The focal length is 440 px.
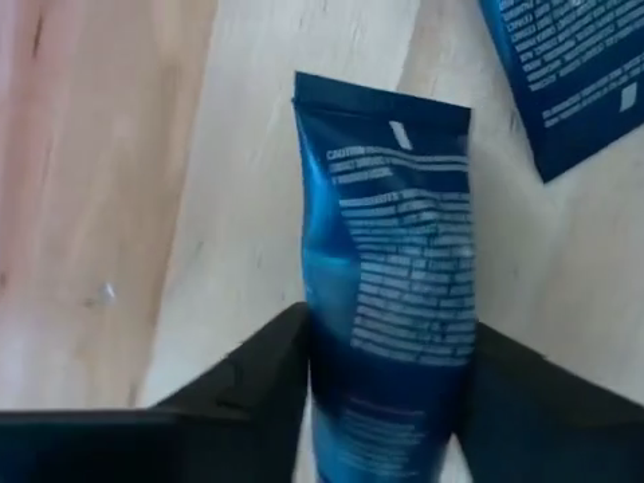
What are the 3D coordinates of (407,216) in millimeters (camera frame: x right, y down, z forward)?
(15, -4, 74)

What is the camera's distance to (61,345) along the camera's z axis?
0.351ft

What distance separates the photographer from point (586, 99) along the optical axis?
86 millimetres

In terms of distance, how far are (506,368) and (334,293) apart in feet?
0.10

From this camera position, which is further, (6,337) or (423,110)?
(6,337)

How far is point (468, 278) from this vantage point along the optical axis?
7.5 centimetres

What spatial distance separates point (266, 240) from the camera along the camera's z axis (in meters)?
0.10

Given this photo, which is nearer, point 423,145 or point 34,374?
point 423,145

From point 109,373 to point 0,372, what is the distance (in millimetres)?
28

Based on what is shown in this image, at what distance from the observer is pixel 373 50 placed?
88mm

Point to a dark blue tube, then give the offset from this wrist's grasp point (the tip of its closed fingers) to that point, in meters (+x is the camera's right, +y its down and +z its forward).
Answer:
(389, 269), offset (-0.001, -0.015, -0.034)

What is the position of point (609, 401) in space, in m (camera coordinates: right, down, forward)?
(0.041, 0.023, 0.059)

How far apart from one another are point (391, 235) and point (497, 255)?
0.112 ft

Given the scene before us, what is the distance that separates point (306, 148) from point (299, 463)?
80mm

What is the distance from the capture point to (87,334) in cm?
10.6

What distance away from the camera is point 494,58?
8.7 centimetres

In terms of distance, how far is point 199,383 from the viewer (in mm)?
66
